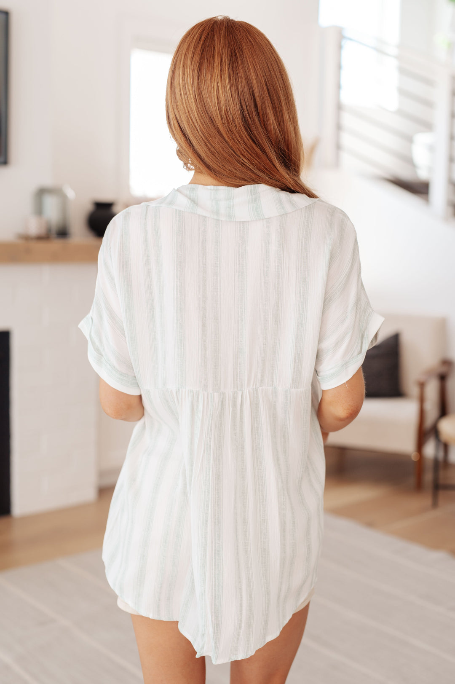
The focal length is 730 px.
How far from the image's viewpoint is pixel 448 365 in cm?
420

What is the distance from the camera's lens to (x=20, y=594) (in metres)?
2.61

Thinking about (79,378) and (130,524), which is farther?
(79,378)

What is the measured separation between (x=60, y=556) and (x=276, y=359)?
7.59 feet

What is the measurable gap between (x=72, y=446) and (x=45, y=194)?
4.06ft

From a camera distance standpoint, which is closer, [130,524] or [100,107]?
[130,524]

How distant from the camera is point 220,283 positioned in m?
0.93

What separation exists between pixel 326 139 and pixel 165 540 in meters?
4.29

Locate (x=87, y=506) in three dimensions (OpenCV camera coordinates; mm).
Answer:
(-693, 817, 3598)

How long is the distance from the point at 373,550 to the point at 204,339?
2367mm

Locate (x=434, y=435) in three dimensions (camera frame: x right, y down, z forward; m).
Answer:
(1.22, 0.55, 4.27)

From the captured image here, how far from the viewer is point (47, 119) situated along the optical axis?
3412mm

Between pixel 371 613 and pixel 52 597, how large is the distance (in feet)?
3.69

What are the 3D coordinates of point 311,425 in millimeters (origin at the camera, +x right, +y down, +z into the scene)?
(121, 120, 1045)

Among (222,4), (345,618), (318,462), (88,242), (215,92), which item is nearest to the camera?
(215,92)

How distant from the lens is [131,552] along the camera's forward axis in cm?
101

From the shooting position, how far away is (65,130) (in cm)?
367

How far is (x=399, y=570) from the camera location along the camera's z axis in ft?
9.34

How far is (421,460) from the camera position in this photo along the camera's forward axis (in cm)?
386

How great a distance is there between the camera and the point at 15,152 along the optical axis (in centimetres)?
336

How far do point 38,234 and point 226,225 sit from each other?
8.65 ft

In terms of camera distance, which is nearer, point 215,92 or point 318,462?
point 215,92

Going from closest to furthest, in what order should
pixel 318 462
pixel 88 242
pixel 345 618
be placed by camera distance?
pixel 318 462 → pixel 345 618 → pixel 88 242
